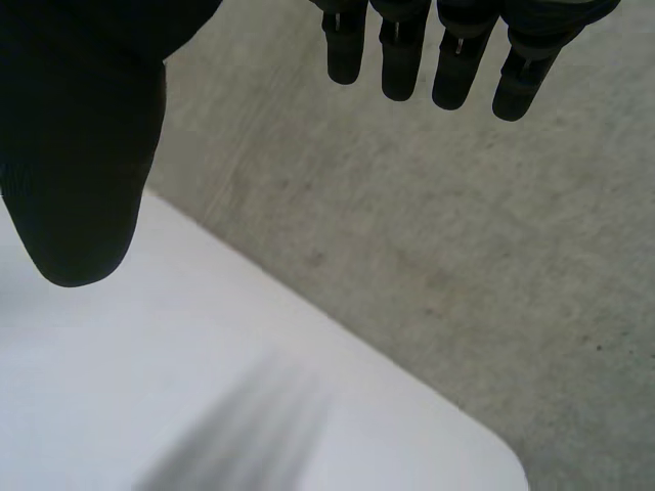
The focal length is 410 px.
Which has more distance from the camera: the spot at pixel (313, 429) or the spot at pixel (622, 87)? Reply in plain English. Checking the spot at pixel (622, 87) against the spot at pixel (313, 429), the farther from the camera turns out to be the spot at pixel (622, 87).
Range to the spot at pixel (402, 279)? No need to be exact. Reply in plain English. The camera sees the spot at pixel (402, 279) at a depth of 65 cm.
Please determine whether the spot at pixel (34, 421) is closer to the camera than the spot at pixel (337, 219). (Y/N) Y.
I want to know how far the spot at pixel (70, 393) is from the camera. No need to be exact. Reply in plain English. Looking through the camera, the spot at pixel (70, 393) is about 30 cm away.
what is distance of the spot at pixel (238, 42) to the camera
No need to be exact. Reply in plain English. In this image, the depth of the spot at pixel (238, 42) is roughly 66 cm.
